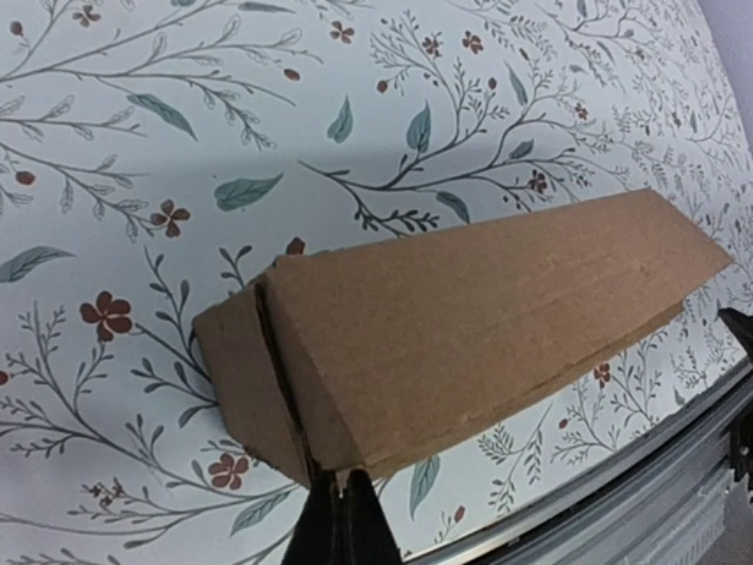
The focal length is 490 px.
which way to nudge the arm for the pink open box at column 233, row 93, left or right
No pink open box in view, so I can't say.
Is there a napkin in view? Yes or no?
no
